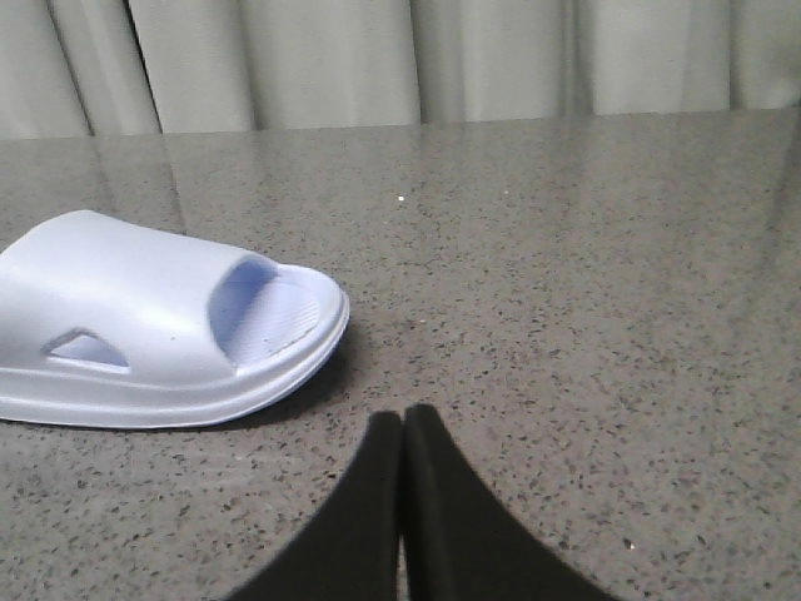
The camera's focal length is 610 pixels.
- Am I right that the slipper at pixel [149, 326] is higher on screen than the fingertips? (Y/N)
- Y.
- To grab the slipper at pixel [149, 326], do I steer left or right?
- The slipper at pixel [149, 326]? left.
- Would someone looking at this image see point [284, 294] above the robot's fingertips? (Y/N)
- Y.
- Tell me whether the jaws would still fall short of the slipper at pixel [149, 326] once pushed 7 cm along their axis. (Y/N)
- Y
